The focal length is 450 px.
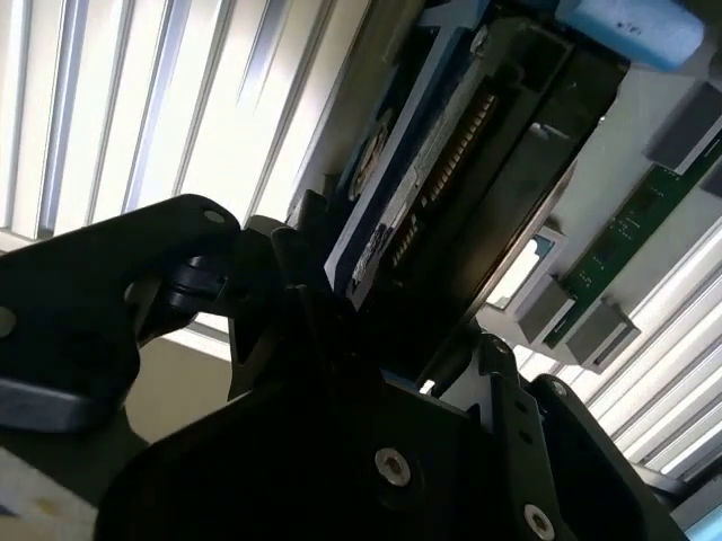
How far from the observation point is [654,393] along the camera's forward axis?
307mm

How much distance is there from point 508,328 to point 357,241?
0.560 ft

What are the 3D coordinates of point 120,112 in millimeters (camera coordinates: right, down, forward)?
(-118, -79, 216)

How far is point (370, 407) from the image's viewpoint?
7.1 cm

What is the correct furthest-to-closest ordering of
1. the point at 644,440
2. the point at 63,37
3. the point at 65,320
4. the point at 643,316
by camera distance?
1. the point at 644,440
2. the point at 643,316
3. the point at 63,37
4. the point at 65,320

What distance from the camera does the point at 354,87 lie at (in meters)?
0.208

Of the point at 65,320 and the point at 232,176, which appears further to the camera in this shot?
the point at 232,176

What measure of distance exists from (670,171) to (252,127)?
0.202m

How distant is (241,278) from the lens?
99 millimetres

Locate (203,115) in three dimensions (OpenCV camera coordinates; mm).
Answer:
(-77, -78, 216)

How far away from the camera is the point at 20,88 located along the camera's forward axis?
0.210 m

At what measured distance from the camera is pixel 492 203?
0.264 ft

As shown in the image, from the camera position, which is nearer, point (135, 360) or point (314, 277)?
point (135, 360)

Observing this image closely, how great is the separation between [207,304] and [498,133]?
6.7cm

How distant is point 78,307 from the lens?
0.066 m

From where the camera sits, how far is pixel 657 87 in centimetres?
20.3

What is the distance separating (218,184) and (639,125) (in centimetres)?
21.1

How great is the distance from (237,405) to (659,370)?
0.319m

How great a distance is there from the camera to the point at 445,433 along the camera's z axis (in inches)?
3.20

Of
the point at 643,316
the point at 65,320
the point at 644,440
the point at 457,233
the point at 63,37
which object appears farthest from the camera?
the point at 644,440

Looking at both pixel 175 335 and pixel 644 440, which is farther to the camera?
pixel 644 440

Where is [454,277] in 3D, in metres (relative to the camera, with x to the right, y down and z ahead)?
(0.018, 0.001, 0.088)

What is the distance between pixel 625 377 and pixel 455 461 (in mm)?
279
